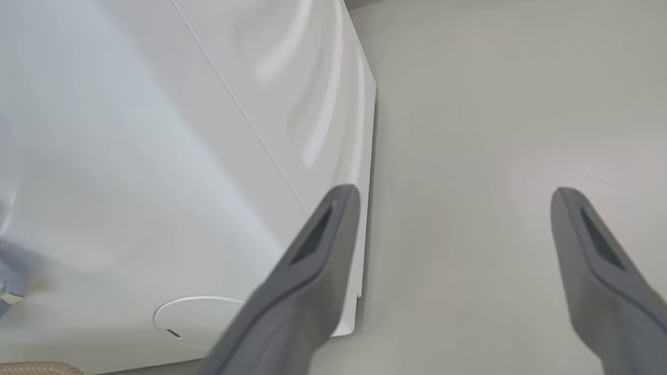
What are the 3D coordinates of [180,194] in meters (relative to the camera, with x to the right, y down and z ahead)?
(-0.091, 0.003, 0.329)

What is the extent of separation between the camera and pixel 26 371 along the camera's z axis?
436 millimetres

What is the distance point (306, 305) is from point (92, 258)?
0.352m

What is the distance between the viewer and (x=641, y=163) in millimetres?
468

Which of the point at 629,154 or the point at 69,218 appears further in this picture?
the point at 629,154

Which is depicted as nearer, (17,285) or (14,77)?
(14,77)

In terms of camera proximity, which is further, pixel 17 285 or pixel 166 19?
pixel 17 285

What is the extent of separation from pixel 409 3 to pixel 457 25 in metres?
0.145

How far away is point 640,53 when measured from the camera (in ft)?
1.871

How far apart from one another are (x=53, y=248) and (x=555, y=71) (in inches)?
22.33

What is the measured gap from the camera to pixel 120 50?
0.252 m

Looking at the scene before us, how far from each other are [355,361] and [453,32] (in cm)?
52.8

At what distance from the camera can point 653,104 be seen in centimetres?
50.9

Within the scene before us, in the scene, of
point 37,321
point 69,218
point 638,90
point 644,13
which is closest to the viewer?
point 69,218

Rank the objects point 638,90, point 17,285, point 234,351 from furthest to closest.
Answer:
point 638,90 > point 17,285 > point 234,351

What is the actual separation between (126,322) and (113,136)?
219 mm

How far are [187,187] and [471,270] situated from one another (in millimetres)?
278

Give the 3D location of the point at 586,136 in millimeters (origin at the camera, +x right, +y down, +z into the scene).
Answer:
(288, -56, 521)

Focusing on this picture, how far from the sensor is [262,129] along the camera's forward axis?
358mm

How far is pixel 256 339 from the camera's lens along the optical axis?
0.073 meters

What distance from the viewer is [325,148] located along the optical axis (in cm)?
46.9

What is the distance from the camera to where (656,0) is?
62.4cm

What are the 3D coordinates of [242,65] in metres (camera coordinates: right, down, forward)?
(-0.060, -0.082, 0.342)
